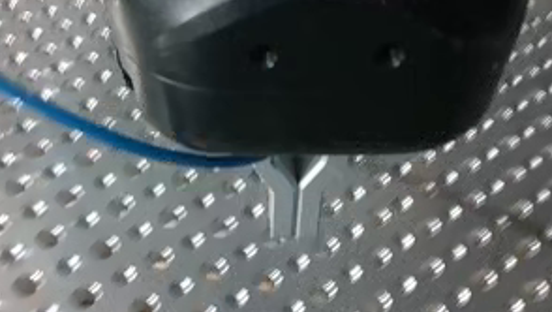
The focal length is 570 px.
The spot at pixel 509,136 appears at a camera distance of 10.8 inches.
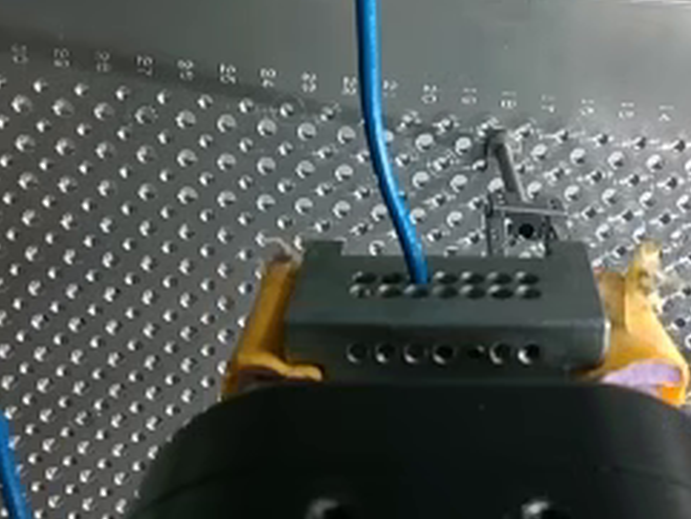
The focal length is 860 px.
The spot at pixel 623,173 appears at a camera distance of 17.0 inches.
